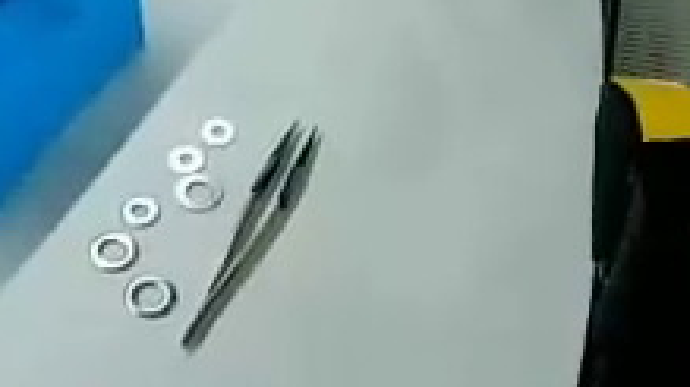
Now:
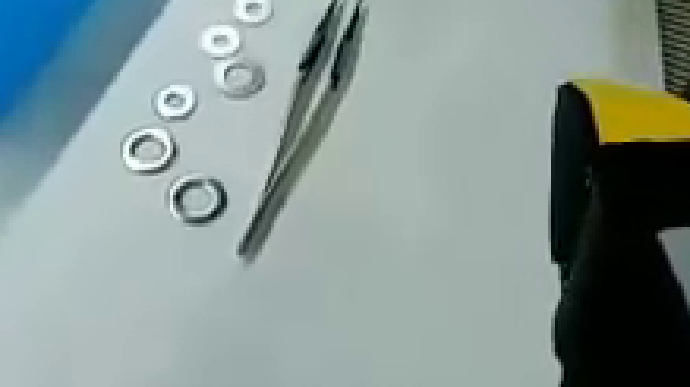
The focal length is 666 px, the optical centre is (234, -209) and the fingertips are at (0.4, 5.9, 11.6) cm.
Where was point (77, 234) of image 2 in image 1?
[44, 319]
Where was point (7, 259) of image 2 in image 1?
out of view
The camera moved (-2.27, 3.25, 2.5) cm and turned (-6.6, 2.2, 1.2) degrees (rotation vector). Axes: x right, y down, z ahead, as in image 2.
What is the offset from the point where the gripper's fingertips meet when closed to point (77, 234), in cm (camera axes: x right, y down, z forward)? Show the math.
Match in image 1: (44, 319)
Lens distortion: too large to triangulate
Estimated depth ≈ 17.5 cm
Right of the camera ≈ -5.1 cm
Down from the camera ≈ 14.3 cm
Offset = (right, down, depth) - fingertips = (-5.1, 14.3, 17.5) - (0.4, 5.9, 11.6) = (-5.5, 8.4, 5.9) cm
Between the fingers? no
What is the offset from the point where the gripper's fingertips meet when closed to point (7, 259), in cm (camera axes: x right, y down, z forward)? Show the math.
Match in image 1: out of view, so can't triangulate
Estimated depth ≈ 16.5 cm
Right of the camera ≈ -7.3 cm
Down from the camera ≈ 15.0 cm
Offset = (right, down, depth) - fingertips = (-7.3, 15.0, 16.5) - (0.4, 5.9, 11.6) = (-7.7, 9.1, 4.9) cm
Between the fingers? no
